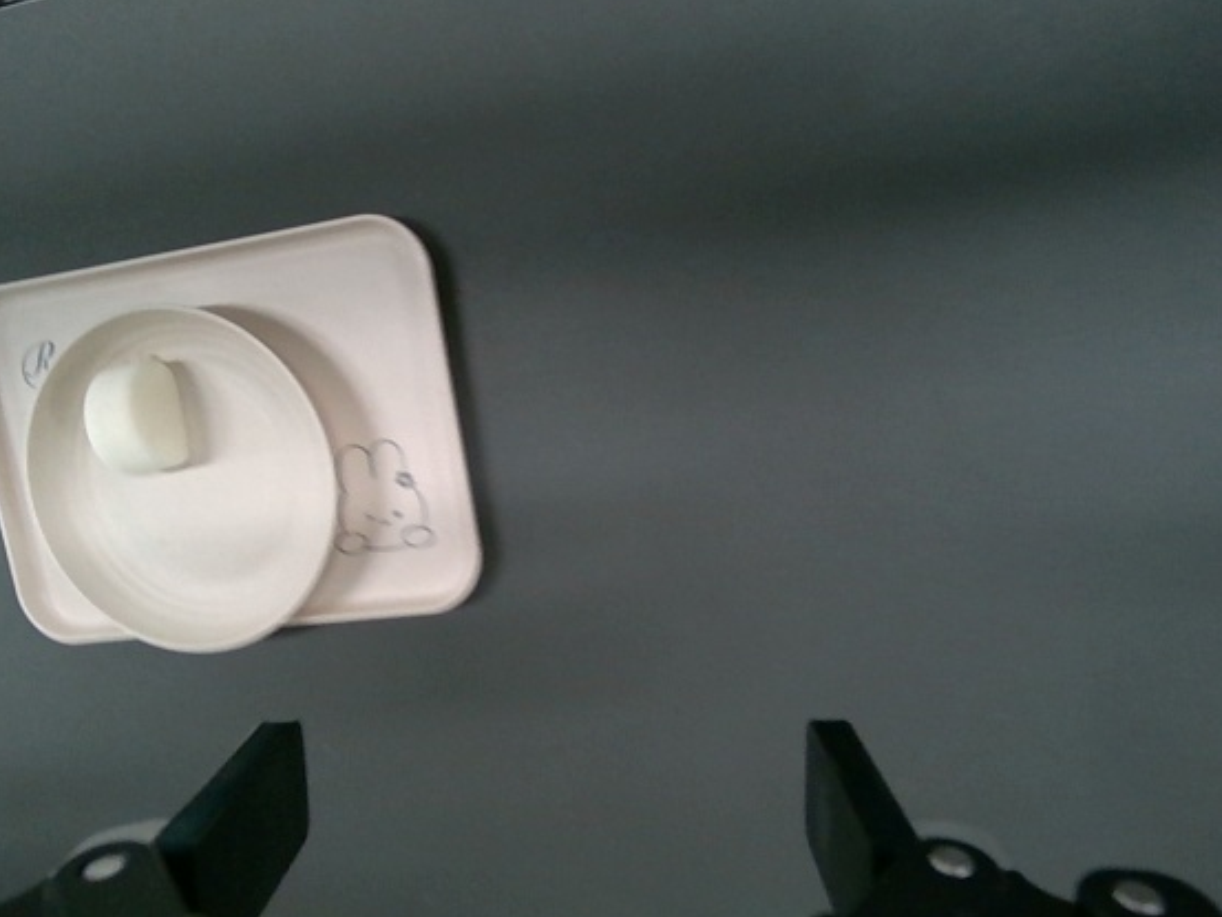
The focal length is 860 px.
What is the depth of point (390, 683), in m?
0.504
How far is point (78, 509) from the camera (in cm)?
51.2
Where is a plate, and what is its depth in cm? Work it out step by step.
Position in the image: (204, 555)
Edge pixels: (104, 322), (260, 635)
Apparent size = sqrt((260 - 104)^2 + (635 - 322)^2) = 350 px
Actual size: about 20.0 cm
Distance = focal length * actual size / apparent size = 860 * 20.0 / 350 = 49.1 cm
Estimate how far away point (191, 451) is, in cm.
50.0
